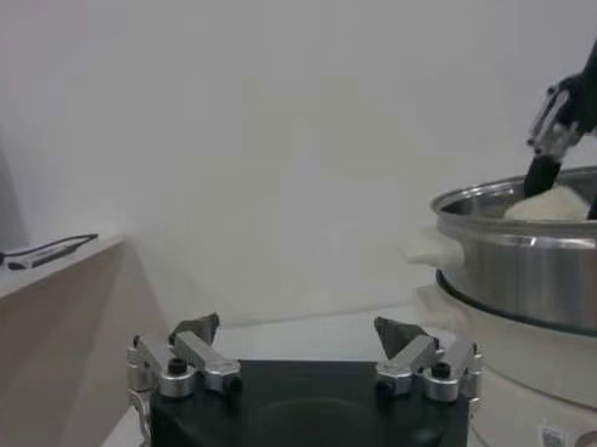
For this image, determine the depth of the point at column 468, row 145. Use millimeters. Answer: 682 mm.
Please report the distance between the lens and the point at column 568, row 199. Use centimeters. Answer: 32.4 cm.
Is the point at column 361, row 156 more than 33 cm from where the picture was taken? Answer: Yep.
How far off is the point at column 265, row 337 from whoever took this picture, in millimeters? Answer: 681 mm.
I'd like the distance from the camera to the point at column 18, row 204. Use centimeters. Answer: 74.9 cm.
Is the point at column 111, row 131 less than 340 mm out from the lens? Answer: Nope.
